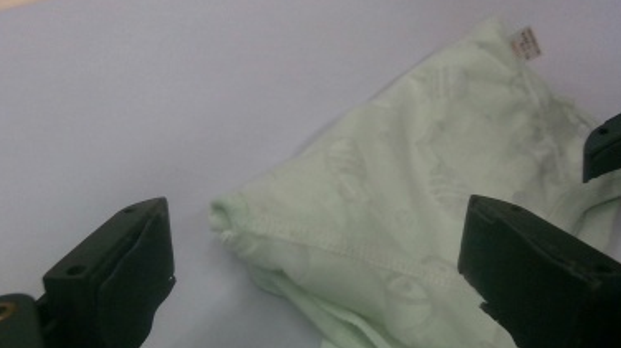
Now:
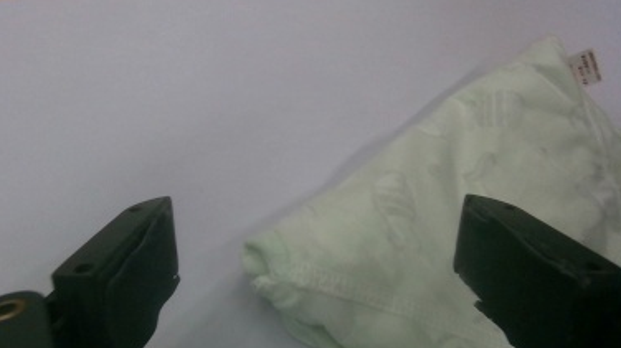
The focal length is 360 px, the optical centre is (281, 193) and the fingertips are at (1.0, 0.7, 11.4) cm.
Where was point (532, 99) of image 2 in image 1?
[475, 72]
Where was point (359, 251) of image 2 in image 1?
[311, 203]
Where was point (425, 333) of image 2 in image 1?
[374, 272]
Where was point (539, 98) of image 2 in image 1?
[481, 70]
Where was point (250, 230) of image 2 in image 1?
[219, 195]
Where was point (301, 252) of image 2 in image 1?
[259, 206]
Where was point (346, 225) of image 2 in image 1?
[300, 183]
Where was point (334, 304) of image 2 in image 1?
[290, 249]
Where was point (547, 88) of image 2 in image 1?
[489, 61]
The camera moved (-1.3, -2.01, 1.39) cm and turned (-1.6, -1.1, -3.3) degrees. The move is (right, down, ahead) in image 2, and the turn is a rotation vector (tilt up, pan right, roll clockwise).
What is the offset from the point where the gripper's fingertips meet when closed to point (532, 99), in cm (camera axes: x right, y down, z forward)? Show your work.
Match in image 1: (475, 72)
Lens distortion: small
Without the rotation = (475, 72) rotated by (1.6, 1.1, 3.3) degrees = (493, 71)
Parallax in x = 493 - 532 = -39 px
Pixels from centre = 493 - 281 = 212 px
Depth = (focal length · move right - pixels from centre · move ahead) / parallax = (360 · (-1.3) - 212 · 1.39) / (-39) = (-468 - 294.68) / (-39) = -762.68 / (-39) = 19.6 cm
Right of the camera ≈ 13.9 cm
Down from the camera ≈ -5.2 cm
Offset = (right, down, depth) - fingertips = (13.9, -5.2, 19.6) - (1.0, 0.7, 11.4) = (12.9, -5.9, 8.2) cm
Is that point where the fingertips would close? no
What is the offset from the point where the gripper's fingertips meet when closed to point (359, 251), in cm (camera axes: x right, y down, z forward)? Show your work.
Match in image 1: (311, 203)
Lens distortion: small
Without the rotation = (311, 203) rotated by (1.6, 1.1, 3.3) degrees = (318, 195)
Parallax in y = 195 - 251 = -56 px
Pixels from centre = 195 - 193 = 2 px
Depth = (focal length · move down - pixels from centre · move ahead) / parallax = (360 · (-2.01) - 2 · 1.39) / (-56) = (-723.6 - 2.78) / (-56) = -726.38 / (-56) = 13.0 cm
Right of the camera = (x - centre x) · depth / focal length = (359 - 281) · 13.0 / 360 = 2.8 cm
Down from the camera = (y - centre y) · depth / focal length = (251 - 193) · 13.0 / 360 = 2.1 cm
Offset = (right, down, depth) - fingertips = (2.8, 2.1, 13.0) - (1.0, 0.7, 11.4) = (1.8, 1.4, 1.6) cm
Is that point where the fingertips would close? maybe
